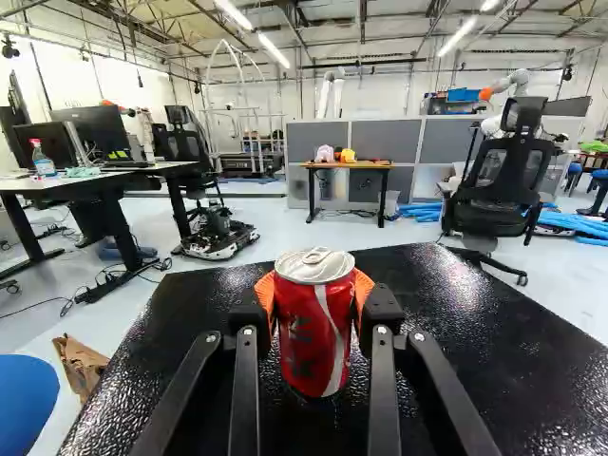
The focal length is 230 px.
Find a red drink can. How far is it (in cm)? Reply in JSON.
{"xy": [313, 334], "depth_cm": 14.8}
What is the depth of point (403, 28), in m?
6.005
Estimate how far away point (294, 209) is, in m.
3.418
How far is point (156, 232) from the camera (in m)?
2.658
